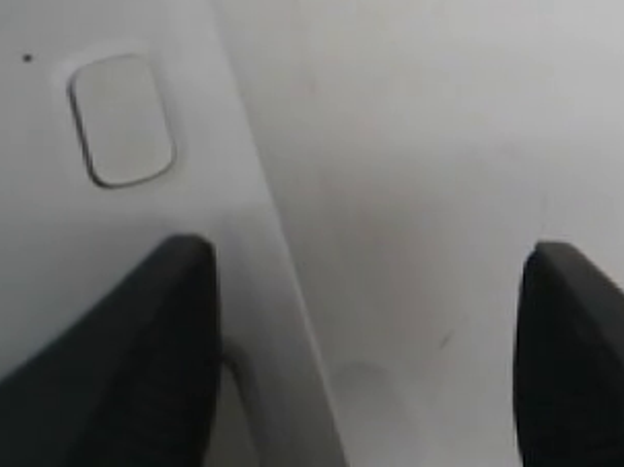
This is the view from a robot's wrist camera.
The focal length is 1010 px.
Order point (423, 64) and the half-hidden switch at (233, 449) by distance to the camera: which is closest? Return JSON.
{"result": "half-hidden switch at (233, 449)"}
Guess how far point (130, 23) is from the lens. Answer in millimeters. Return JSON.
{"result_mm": 128}
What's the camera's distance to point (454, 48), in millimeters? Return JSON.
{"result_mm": 159}
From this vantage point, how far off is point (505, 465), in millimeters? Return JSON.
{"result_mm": 151}
